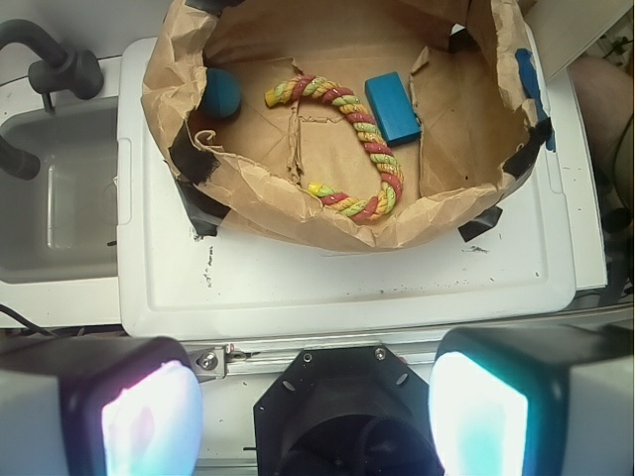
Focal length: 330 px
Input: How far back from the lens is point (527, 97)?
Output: 6.6in
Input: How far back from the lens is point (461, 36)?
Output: 10.9in
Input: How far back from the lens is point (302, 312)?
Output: 11.3in
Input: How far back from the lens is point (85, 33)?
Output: 11.9in
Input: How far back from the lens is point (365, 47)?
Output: 11.6in
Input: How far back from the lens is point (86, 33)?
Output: 11.9in
